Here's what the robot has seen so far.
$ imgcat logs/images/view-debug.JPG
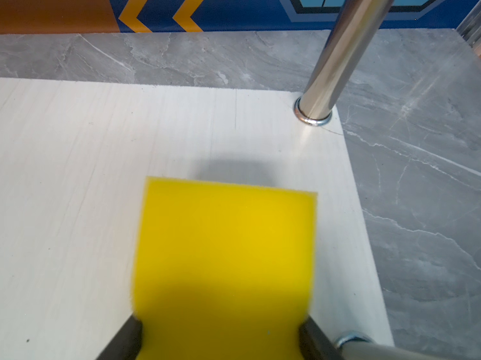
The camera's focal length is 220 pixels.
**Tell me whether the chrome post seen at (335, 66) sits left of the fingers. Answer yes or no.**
no

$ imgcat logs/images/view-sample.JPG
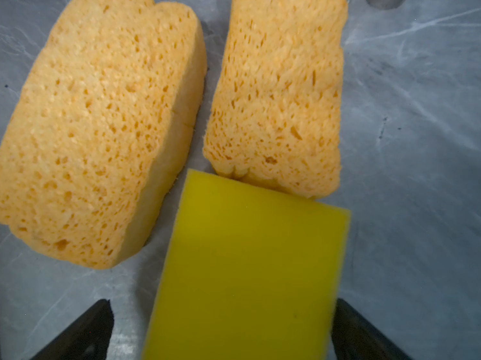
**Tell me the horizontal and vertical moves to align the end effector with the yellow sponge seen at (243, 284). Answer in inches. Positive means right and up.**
[0.4, 0.6]

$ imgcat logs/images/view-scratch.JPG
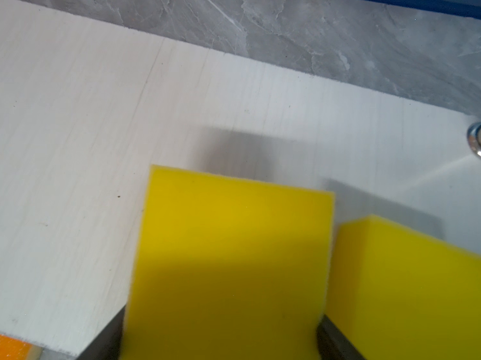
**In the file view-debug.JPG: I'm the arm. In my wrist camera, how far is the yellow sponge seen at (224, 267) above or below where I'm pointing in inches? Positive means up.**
1.0

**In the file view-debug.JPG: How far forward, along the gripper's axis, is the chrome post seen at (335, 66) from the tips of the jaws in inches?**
3.5

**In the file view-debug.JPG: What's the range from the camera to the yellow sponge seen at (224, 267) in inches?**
3.2

